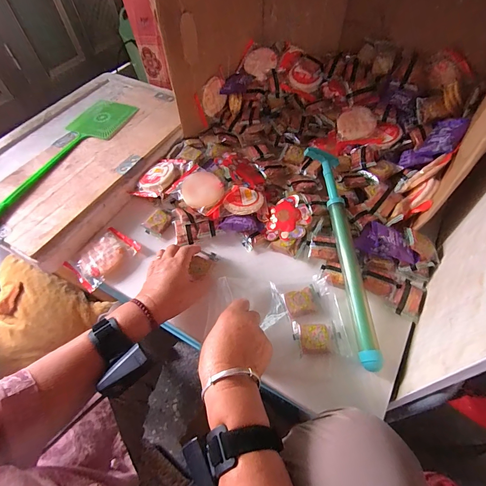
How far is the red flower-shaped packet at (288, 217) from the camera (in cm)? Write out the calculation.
Edges: (290, 195), (290, 240)
Physical span ≈ 8.3 cm
Apparent span = 240 - 195 = 45 px
Focal length ≈ 300 px
Depth = focal length × physical span / apparent span = 300 × 8.3 / 45 = 55.3 cm
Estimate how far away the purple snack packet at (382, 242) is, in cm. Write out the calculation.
Edges: (359, 233), (419, 258)
Physical span ≈ 10.7 cm
Apparent span = √((419 - 359)² + (258 - 233)²) = 65 px
Depth = focal length × physical span / apparent span = 300 × 10.7 / 65 = 49.4 cm
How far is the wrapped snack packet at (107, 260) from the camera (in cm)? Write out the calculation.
Edges: (77, 280), (128, 236)
Physical span ≈ 12.0 cm
Apparent span = √((128 - 77)² + (280 - 236)²) = 67 px
Depth = focal length × physical span / apparent span = 300 × 12.0 / 67 = 53.7 cm
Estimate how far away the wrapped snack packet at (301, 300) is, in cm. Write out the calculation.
Edges: (285, 306), (317, 296)
Physical span ≈ 5.3 cm
Apparent span = √((317 - 285)² + (306 - 296)²) = 34 px
Depth = focal length × physical span / apparent span = 300 × 5.3 / 34 = 46.8 cm
